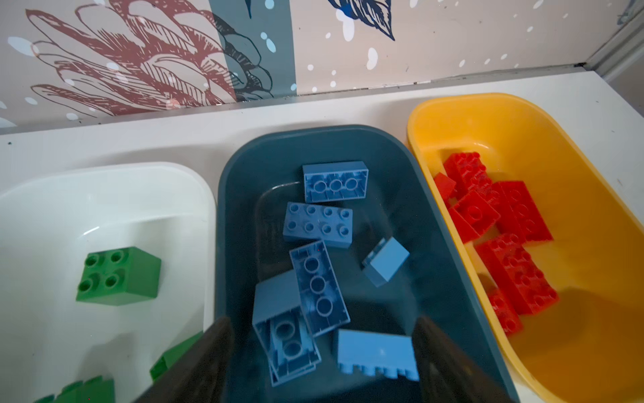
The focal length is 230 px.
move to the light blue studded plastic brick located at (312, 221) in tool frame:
0.6 cm left / 2.6 cm down / 11.7 cm forward
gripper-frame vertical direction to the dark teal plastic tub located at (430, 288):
down
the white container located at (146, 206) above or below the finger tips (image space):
above
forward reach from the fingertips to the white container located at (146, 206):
12.3 cm
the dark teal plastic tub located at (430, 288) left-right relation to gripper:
right
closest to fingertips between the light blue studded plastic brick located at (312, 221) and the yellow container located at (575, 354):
the light blue studded plastic brick
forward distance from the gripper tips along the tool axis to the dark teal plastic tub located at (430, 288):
7.2 cm
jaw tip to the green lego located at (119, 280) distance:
15.4 cm
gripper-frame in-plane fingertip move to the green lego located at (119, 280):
13.9 cm left / 3.2 cm down
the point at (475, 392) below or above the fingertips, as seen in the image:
below
